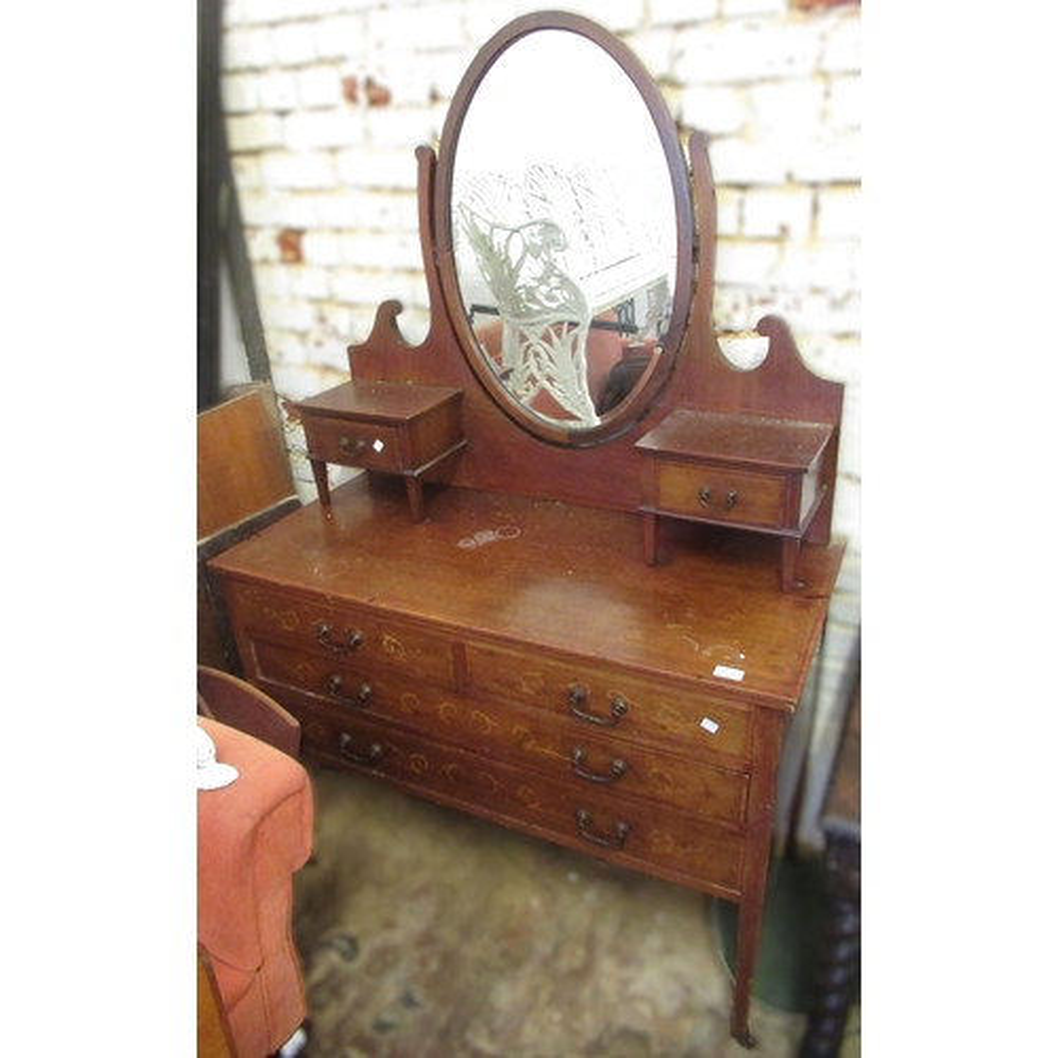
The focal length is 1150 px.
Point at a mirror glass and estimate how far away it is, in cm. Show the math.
Position in the image: (570, 229)
Edges: (553, 30), (582, 441)
Apparent size = sqrt((582 - 553)^2 + (441 - 30)^2) = 412 px
Actual size: about 65.0 cm
Distance from the camera = focal length * actual size / apparent size = 1150 * 65.0 / 412 = 181.4 cm
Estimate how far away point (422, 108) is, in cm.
190.8
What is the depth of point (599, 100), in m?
1.72
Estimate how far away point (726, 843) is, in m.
1.70
